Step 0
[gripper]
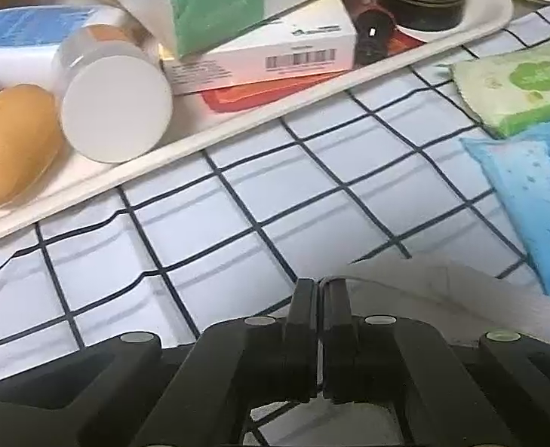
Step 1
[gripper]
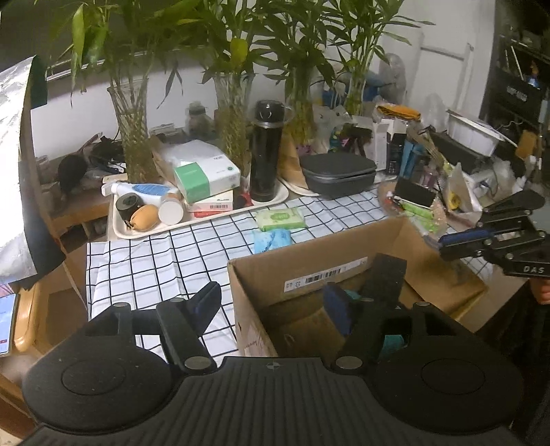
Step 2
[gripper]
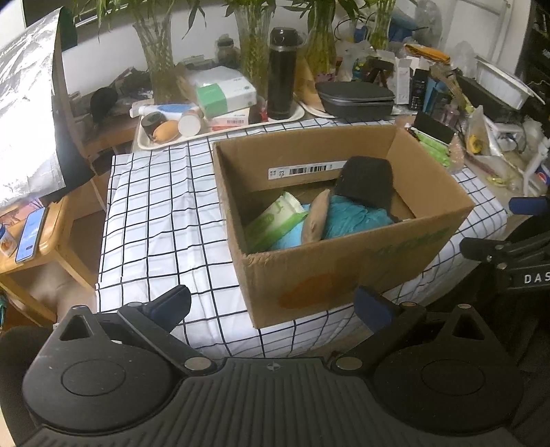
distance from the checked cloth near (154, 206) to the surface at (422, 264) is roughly 45.0 centimeters
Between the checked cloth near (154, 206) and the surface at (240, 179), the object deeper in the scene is the checked cloth near (154, 206).
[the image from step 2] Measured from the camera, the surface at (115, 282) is 33.6 centimeters away.
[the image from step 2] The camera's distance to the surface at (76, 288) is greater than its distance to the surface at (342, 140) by 40.7 centimeters.
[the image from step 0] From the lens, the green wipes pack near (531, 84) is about 28.8 centimeters away.
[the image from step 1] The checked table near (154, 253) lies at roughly 46.1 centimeters from the camera.
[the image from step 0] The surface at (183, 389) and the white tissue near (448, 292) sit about 17.0 centimeters from each other.
